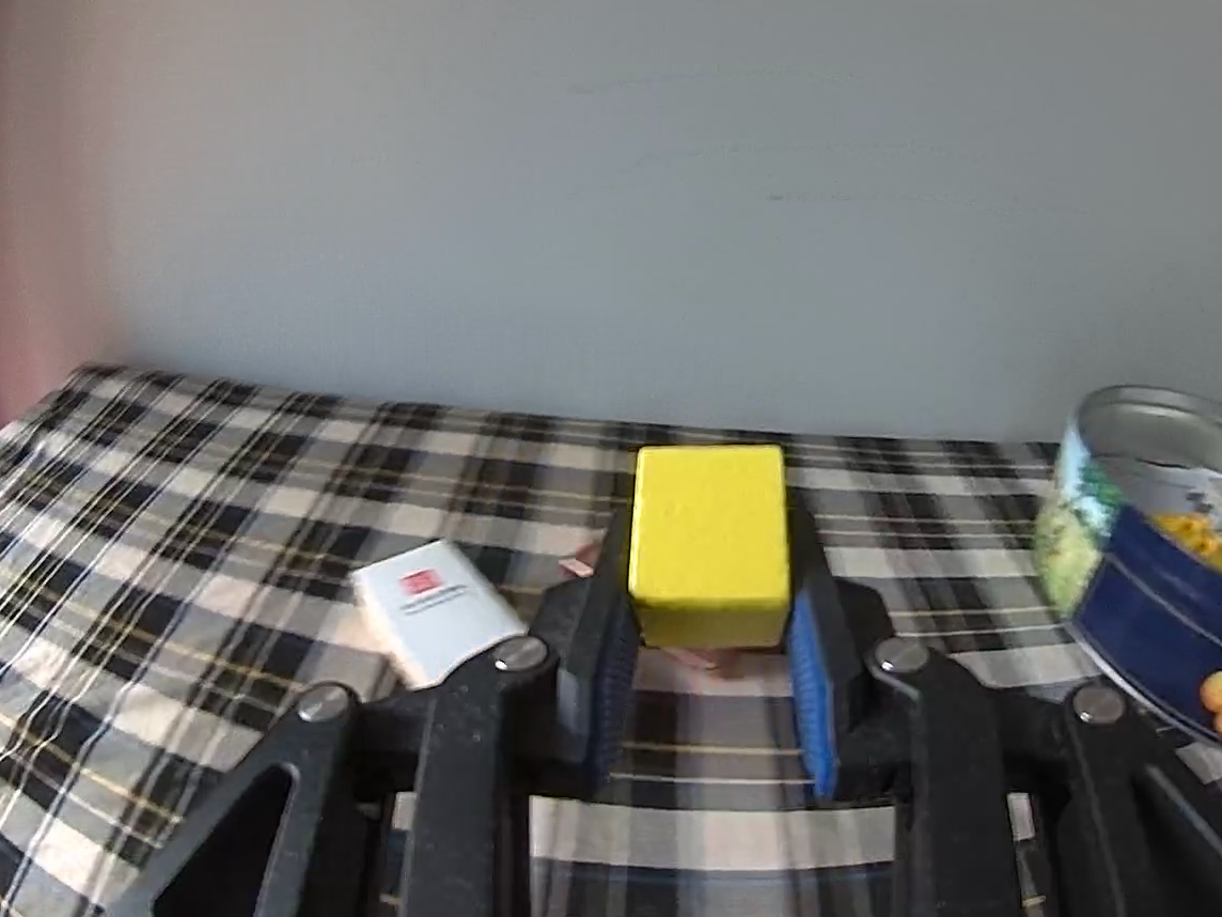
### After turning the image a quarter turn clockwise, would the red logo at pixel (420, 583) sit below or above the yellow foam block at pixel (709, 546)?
Above.

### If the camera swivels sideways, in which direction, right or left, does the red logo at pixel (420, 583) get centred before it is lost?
Left.

